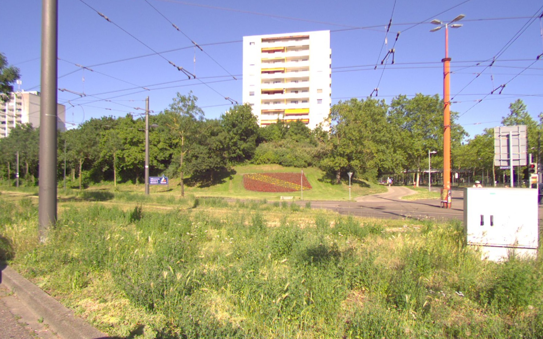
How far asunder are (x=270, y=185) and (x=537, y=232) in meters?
39.8

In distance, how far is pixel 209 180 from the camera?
4969 cm

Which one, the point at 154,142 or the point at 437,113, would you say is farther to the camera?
the point at 437,113

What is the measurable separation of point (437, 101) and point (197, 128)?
5862 cm

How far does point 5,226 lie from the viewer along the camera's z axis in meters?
7.65

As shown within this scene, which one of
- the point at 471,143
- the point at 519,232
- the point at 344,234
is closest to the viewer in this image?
the point at 519,232

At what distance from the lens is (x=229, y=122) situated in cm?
5359

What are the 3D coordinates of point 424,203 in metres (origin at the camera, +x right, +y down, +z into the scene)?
(12.57, 2.78, 28.75)

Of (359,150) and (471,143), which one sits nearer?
(359,150)

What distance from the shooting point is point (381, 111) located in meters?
74.9

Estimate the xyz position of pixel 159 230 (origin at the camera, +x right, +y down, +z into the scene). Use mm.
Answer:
(-2575, 1356, 7828)

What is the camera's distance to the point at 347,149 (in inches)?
1744

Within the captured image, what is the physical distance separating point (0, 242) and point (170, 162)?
50.9 meters

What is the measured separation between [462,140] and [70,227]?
256 feet

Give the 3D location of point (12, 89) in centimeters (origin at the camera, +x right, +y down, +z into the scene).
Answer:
(-1179, -356, 1545)

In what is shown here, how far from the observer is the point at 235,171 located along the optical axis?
2064 inches

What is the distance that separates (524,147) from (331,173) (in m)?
25.9

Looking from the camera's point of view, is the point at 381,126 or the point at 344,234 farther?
the point at 381,126

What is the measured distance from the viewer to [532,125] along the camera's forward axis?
53527 mm

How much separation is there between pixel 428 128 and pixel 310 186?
3477 centimetres

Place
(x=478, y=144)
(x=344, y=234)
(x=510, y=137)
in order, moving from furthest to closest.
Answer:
(x=478, y=144), (x=510, y=137), (x=344, y=234)

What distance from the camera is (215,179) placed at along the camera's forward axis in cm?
4982

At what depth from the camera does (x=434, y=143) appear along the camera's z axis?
68296 millimetres
